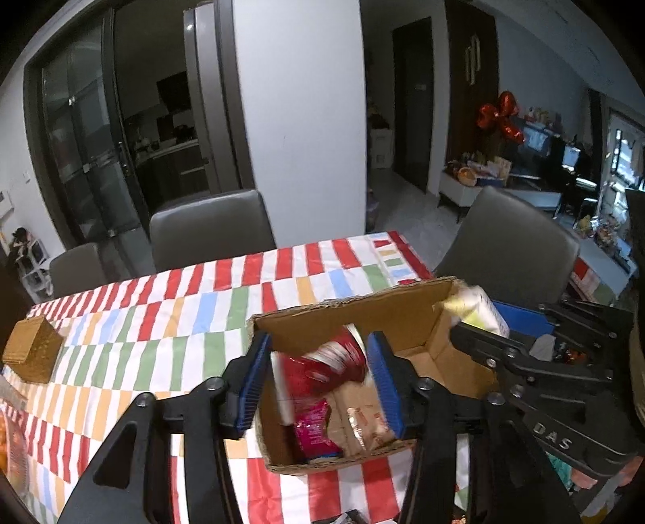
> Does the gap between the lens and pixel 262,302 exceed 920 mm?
No
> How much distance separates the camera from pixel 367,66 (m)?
Around 2.723 m
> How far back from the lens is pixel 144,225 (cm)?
Around 128.6 cm
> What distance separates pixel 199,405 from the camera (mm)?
Around 65 mm
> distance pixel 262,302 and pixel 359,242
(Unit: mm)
Around 272 mm
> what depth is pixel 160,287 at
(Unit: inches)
Around 19.9 in
